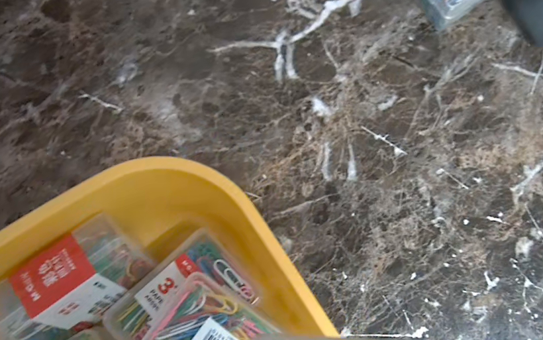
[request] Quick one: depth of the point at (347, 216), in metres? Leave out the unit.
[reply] 0.282
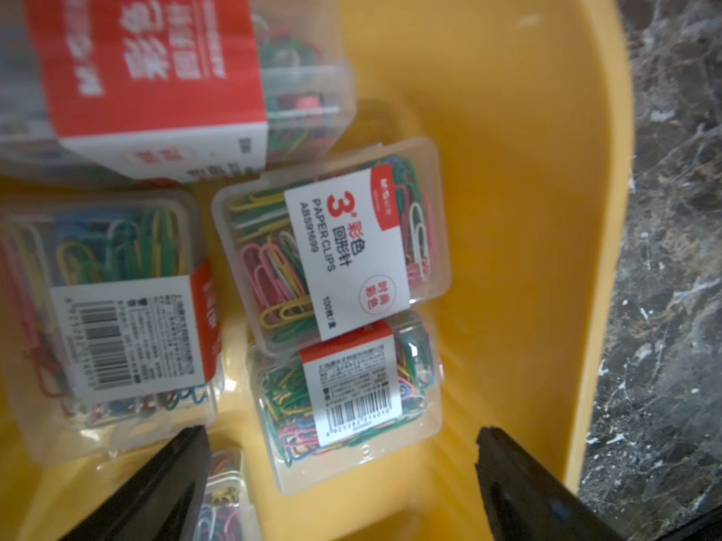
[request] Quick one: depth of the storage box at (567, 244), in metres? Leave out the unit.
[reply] 0.077
